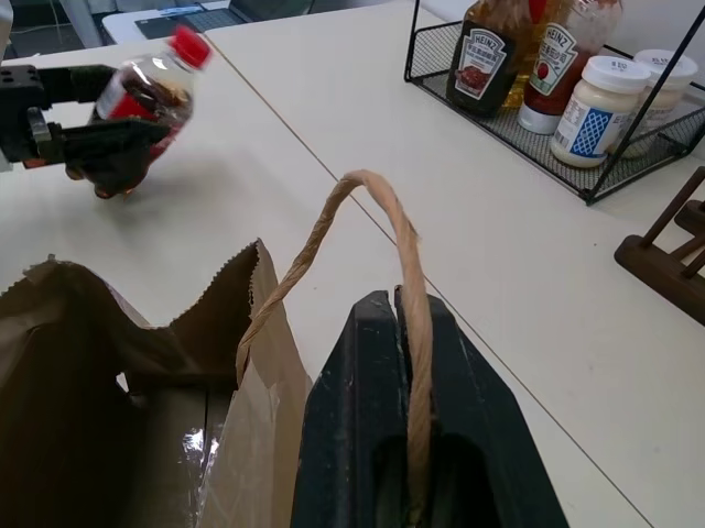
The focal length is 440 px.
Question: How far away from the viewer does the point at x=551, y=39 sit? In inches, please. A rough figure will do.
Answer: Roughly 18in from the viewpoint.

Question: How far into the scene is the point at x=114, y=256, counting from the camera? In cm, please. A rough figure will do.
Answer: 33cm or so.

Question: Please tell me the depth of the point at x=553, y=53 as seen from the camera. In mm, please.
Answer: 452mm, roughly.

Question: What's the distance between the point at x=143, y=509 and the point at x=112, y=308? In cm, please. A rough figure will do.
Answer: roughly 11cm

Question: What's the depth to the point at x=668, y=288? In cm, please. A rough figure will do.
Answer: It's about 35cm away.

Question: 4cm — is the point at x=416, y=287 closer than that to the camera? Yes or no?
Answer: no

